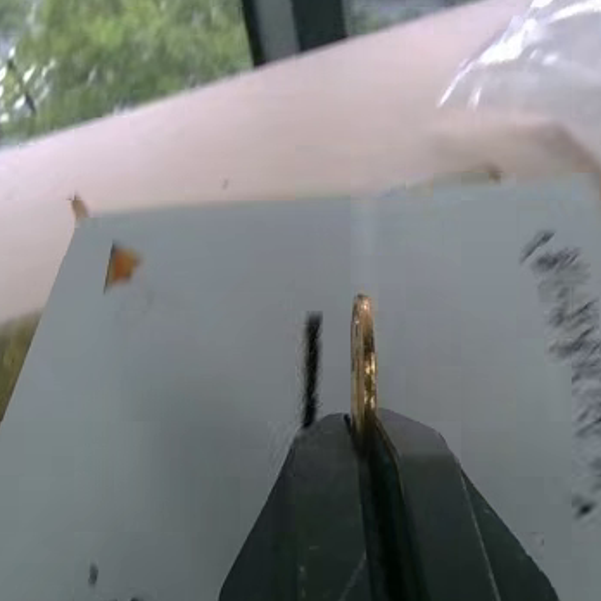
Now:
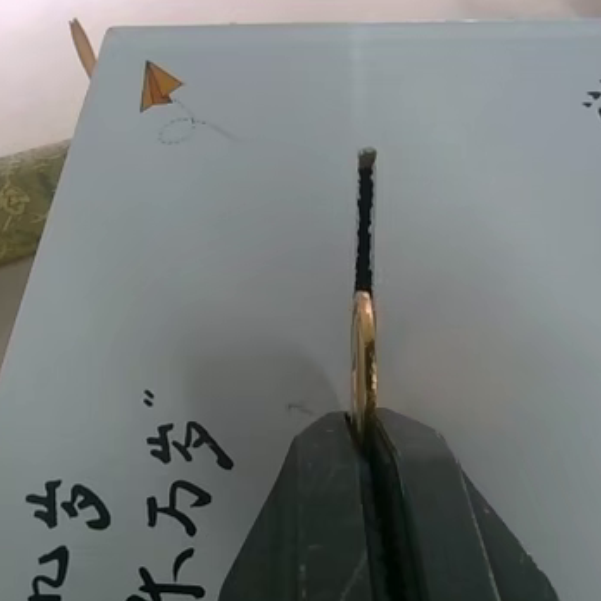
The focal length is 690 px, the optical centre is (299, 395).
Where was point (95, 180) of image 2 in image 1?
[57, 357]
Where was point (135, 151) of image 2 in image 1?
[96, 327]
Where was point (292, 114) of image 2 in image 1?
[242, 285]
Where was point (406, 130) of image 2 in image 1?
[349, 293]
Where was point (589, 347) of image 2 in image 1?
[534, 502]
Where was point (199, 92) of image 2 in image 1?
[157, 268]
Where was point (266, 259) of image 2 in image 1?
[213, 428]
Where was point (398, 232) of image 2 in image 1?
[340, 393]
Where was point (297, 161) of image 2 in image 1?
[246, 329]
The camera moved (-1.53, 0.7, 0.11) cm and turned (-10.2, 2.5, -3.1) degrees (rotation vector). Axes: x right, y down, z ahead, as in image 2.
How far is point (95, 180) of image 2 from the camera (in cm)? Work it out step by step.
Same point in image 1: (57, 357)
Lens distortion: small
Corrected for the turn = (57, 357) rotated by (10.2, -2.5, 3.1) degrees = (21, 215)
Parallax in x = 21 - 95 = -74 px
Pixels from centre = 21 - 299 = -278 px
Depth = (focal length * move right - pixels from centre * move ahead) / parallax = (690 * (-1.53) - (-278) * 0.11) / (-74) = (-1055.7 - (-30.58)) / (-74) = -1025.12 / (-74) = 13.9 cm
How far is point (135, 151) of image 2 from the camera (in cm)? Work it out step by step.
Same point in image 1: (96, 327)
Lens distortion: small
Corrected for the turn = (96, 327) rotated by (10.2, -2.5, 3.1) degrees = (62, 185)
Parallax in x = 62 - 135 = -73 px
Pixels from centre = 62 - 299 = -237 px
Depth = (focal length * move right - pixels from centre * move ahead) / parallax = (690 * (-1.53) - (-237) * 0.11) / (-73) = (-1055.7 - (-26.07)) / (-73) = -1029.63 / (-73) = 14.1 cm
